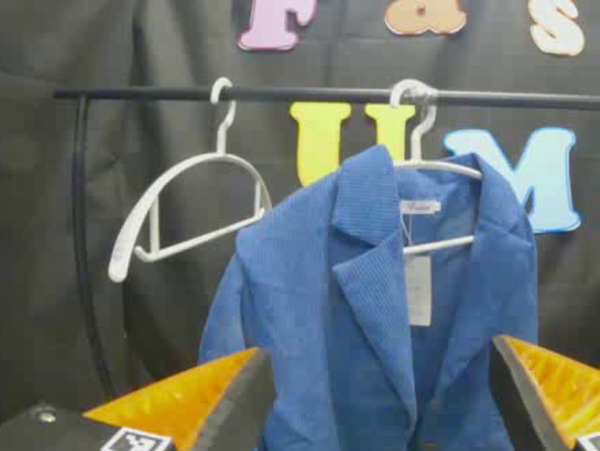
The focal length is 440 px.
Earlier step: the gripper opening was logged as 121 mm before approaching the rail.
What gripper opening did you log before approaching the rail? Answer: The gripper opening was logged as 121 mm.
Looking at this photo, is point (191, 79) farther from the camera than the black rail at (410, 98)? Answer: yes
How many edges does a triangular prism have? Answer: Nine edges
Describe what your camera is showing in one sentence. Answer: A blue ribbed jacket on a white hanger and an empty white hanger hang from a black rail, with colourful letters on the dark cloth behind and orange and black gripper fingers in front.
Can you tell how much farther the camera is from point (348, 86) than from the blue jacket at (370, 338)? Answer: 28.9 inches
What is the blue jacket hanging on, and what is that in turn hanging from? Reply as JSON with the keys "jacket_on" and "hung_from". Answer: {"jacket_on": "white hanger", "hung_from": "black rail"}
Depth reading at point (101, 2)? Answer: 42.1 inches
Work out how far the blue jacket at (370, 338) is from the black rail at (410, 98). Answer: 11.3 inches
